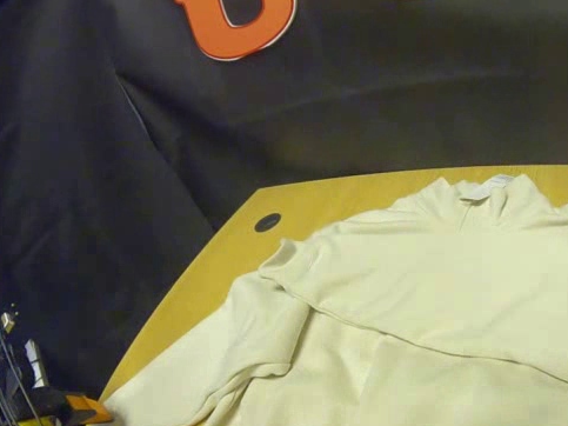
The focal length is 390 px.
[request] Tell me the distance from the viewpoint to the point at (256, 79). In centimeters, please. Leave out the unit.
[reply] 72.5
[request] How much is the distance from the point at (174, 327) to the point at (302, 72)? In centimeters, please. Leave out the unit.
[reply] 53.6
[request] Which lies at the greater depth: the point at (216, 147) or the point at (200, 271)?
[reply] point at (216, 147)
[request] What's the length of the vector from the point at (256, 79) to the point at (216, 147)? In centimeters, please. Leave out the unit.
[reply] 24.7
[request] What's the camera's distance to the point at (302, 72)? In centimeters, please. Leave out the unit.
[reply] 65.6
